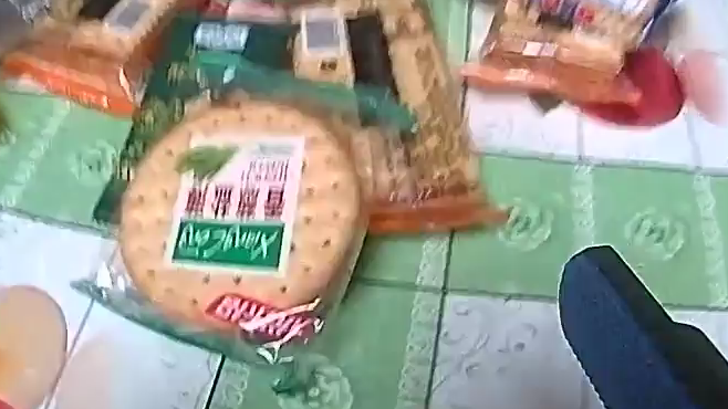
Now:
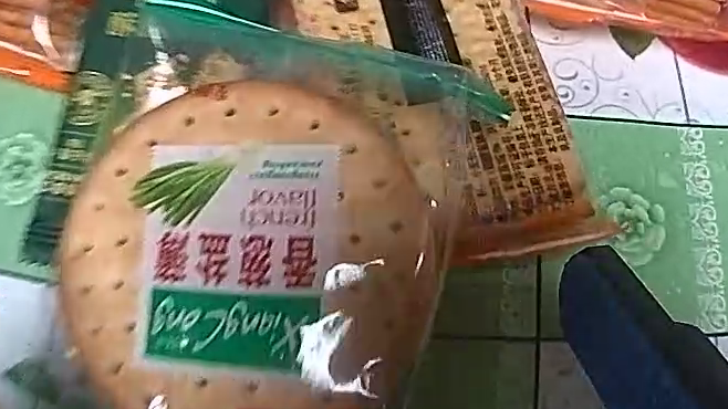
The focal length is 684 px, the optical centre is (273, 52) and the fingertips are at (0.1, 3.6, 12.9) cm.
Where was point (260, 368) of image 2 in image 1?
[243, 267]
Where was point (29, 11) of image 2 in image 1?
[112, 60]
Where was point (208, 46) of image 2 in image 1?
[232, 82]
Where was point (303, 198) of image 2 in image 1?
[281, 166]
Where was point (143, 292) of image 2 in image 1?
[174, 222]
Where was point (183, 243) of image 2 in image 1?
[203, 192]
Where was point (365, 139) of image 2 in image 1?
[323, 134]
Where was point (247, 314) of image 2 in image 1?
[239, 234]
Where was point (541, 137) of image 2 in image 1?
[449, 151]
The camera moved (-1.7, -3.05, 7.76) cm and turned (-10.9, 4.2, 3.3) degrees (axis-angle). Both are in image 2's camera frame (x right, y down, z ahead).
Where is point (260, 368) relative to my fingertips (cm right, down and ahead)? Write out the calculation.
In image 1: (243, 267)
Lens distortion: large, but it has little effect on this depth
Without the rotation = (243, 267) rotated by (10.9, -4.2, -3.3) degrees = (203, 134)
Shift in y = 134 - 368 = -234 px
Pixels from centre = 134 - 52 = 82 px
Depth = (focal length × move down - pixels from centre × move ahead) / shift = (684 × (-3.05) - 82 × 7.76) / (-234) = (-2086.2 - 636.32) / (-234) = -2722.52 / (-234) = 11.6 cm
Right of the camera ≈ -0.2 cm
Down from the camera ≈ 5.8 cm
From the fingertips = (right, down, depth) - fingertips = (-0.2, 5.8, 11.6) - (0.1, 3.6, 12.9) = (-0.3, 2.2, -1.3) cm
Between the fingers? no
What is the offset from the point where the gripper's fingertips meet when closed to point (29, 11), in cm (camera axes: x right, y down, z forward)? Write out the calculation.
In image 1: (112, 60)
Lens distortion: small
Without the rotation = (112, 60) rotated by (10.9, -4.2, -3.3) degrees = (52, -61)
Shift in y = -61 - 11 = -72 px
Pixels from centre = -61 - 52 = -113 px
Depth = (focal length × move down - pixels from centre × move ahead) / shift = (684 × (-3.05) - (-113) × 7.76) / (-72) = (-2086.2 - (-876.88)) / (-72) = -1209.32 / (-72) = 16.8 cm
Right of the camera ≈ -6.3 cm
Down from the camera ≈ -1.0 cm
From the fingertips = (right, down, depth) - fingertips = (-6.3, -1.0, 16.8) - (0.1, 3.6, 12.9) = (-6.4, -4.6, 3.9) cm
Between the fingers? no
